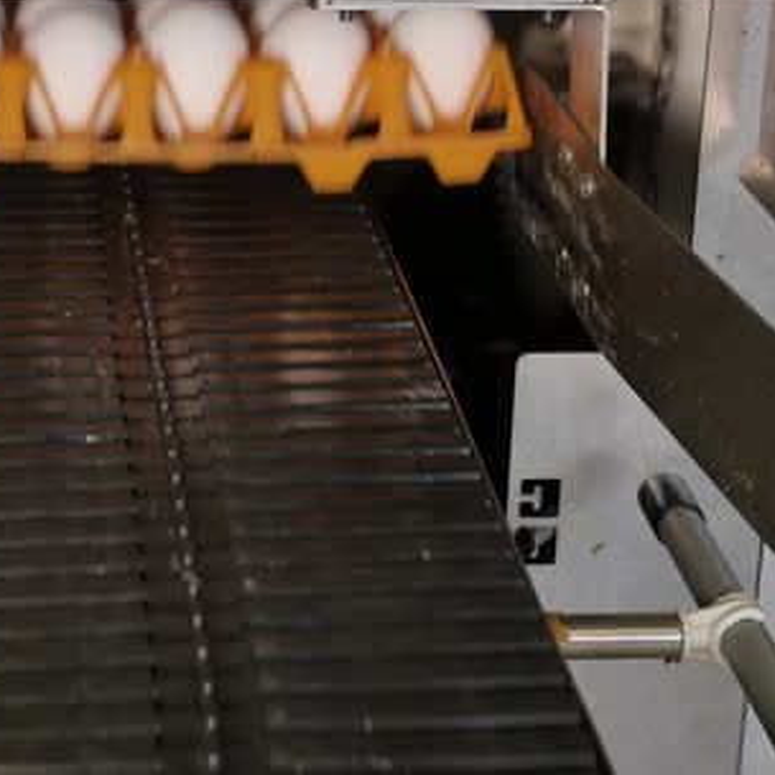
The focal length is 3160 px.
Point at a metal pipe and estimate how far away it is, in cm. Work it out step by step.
Location: (618, 636)
Edge pixels: (549, 630), (681, 638)
Apparent size = √((681 - 549)² + (638 - 630)²) = 132 px
Physical size ≈ 4.9 cm
Distance from the camera = focal length × physical size / apparent size = 3160 × 4.9 / 132 = 117.3 cm
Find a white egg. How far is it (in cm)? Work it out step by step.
Location: (195, 62)
Edge pixels: (192, 128), (200, 1)
Apparent size = √((200 - 192)² + (128 - 1)²) = 127 px
Physical size ≈ 4.8 cm
Distance from the camera = focal length × physical size / apparent size = 3160 × 4.8 / 127 = 119.4 cm
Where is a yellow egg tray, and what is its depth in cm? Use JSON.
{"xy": [133, 126], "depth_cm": 118.7}
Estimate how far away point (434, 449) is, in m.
1.11
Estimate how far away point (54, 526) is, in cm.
107.6
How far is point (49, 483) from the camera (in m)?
1.09
